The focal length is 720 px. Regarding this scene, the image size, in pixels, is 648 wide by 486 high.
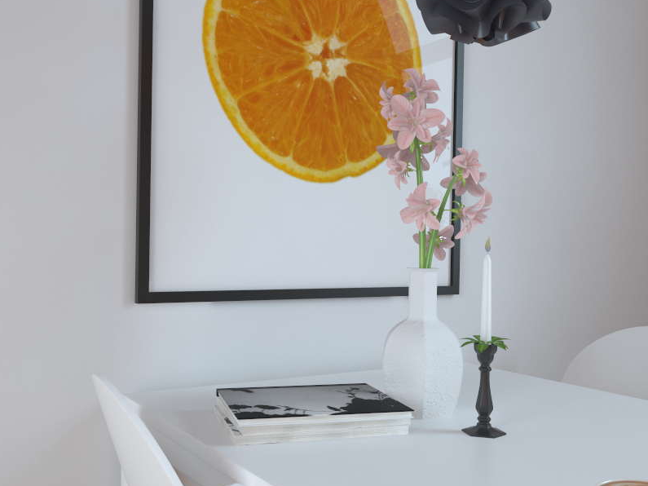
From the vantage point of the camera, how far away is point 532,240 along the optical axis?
6.31 ft

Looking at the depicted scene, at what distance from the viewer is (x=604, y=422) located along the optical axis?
115 centimetres

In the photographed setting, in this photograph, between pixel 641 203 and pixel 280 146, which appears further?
pixel 641 203

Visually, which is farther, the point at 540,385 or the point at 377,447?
the point at 540,385

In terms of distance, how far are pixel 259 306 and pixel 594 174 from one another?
3.66 feet

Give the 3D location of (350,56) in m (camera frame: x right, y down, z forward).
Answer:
(0.06, -0.41, 1.59)

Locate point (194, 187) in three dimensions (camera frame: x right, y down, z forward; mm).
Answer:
(-250, -106, 1393)

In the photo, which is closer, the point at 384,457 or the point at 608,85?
the point at 384,457

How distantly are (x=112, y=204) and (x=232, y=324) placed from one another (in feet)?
1.11

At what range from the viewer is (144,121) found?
52.4 inches

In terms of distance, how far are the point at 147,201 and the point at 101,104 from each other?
0.62 ft

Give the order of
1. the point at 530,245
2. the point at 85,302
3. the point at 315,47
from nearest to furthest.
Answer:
the point at 85,302 → the point at 315,47 → the point at 530,245

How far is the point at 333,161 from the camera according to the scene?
157 centimetres

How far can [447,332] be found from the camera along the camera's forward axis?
3.86 feet

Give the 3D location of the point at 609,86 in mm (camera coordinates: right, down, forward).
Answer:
(817, -447, 2089)

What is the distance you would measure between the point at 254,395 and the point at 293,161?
57cm

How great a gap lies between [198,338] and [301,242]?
0.30 metres

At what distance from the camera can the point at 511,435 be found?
107cm

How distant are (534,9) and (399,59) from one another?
2.73 ft

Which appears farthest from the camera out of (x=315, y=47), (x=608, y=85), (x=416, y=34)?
(x=608, y=85)

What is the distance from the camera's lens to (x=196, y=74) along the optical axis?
1.39 m

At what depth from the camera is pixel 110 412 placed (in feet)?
3.04

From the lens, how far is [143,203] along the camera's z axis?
133 cm
